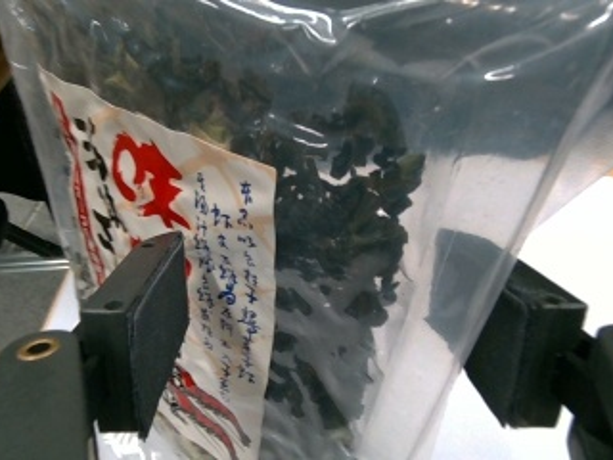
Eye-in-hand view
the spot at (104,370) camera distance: 68 millimeters
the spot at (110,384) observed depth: 69 millimeters
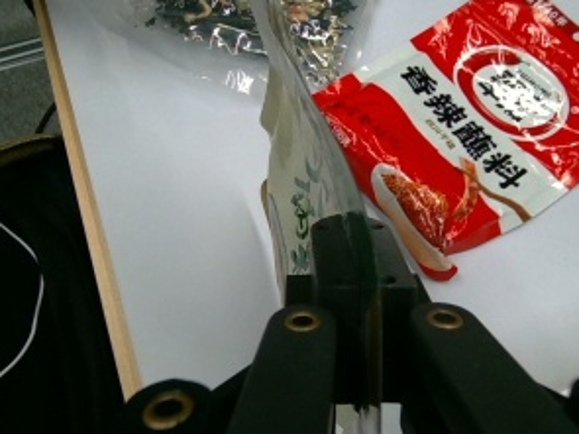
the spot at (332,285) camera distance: 77 millimeters
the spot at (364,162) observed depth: 258 millimeters
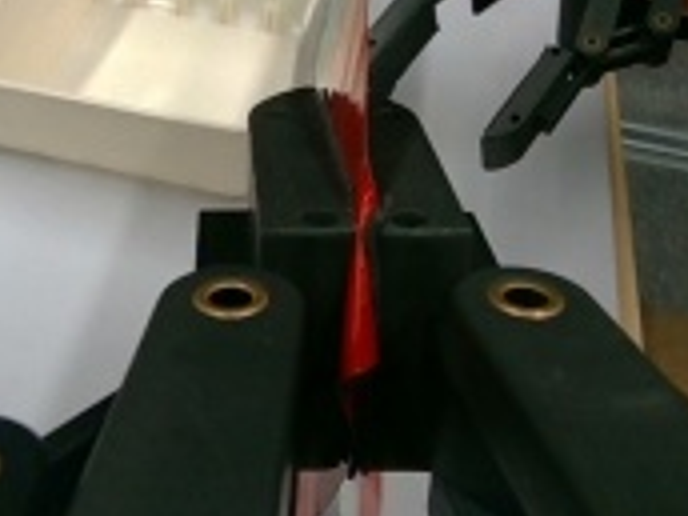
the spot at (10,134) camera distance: 371 millimeters
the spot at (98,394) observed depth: 319 millimeters
